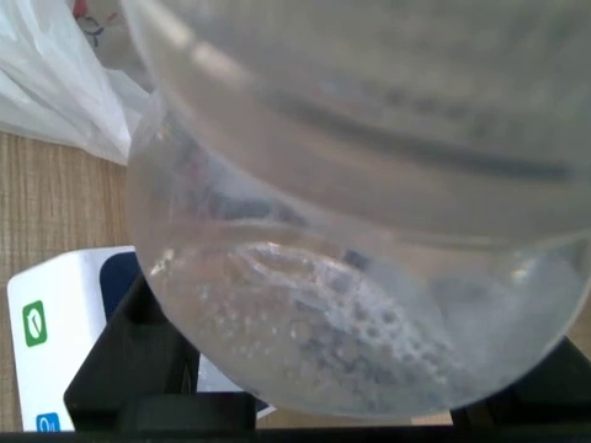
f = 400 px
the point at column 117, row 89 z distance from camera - 17.8cm
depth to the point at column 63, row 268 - 16.0cm
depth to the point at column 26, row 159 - 20.6cm
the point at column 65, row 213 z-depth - 21.5cm
